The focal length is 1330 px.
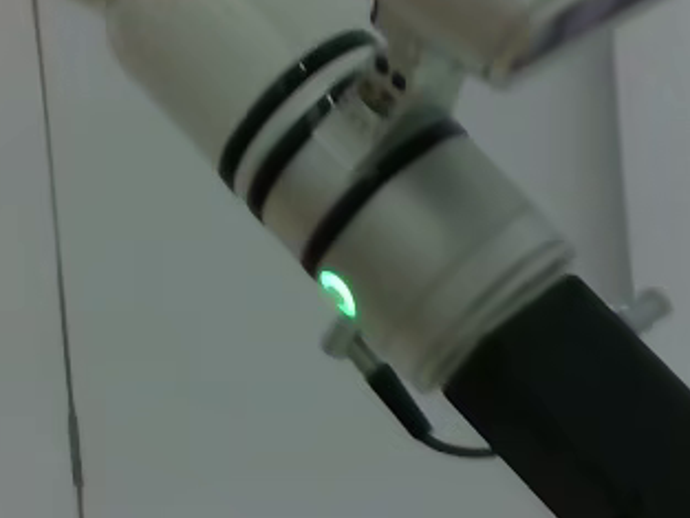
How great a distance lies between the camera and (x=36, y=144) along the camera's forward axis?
77.6 cm

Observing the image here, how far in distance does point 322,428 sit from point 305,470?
2.8cm

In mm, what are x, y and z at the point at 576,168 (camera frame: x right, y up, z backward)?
(150, 58, -888)

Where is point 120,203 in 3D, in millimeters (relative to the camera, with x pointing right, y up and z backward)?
(-134, 33, -792)

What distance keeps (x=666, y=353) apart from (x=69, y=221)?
1.268ft

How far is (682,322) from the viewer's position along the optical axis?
33.55 inches

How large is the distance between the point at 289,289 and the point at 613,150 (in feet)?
0.783

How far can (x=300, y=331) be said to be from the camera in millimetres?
827

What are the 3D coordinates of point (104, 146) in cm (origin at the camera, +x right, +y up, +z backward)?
(-14.2, 6.7, -78.9)

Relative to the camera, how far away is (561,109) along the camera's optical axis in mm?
885

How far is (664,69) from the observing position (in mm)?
851

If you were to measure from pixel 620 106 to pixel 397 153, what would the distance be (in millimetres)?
548

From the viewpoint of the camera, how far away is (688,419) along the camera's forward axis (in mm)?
368

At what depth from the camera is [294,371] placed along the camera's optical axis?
0.825 metres

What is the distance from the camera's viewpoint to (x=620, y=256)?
898 mm

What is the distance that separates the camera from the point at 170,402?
800mm

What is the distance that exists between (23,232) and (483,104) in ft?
0.993

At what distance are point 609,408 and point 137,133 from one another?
1.590 ft
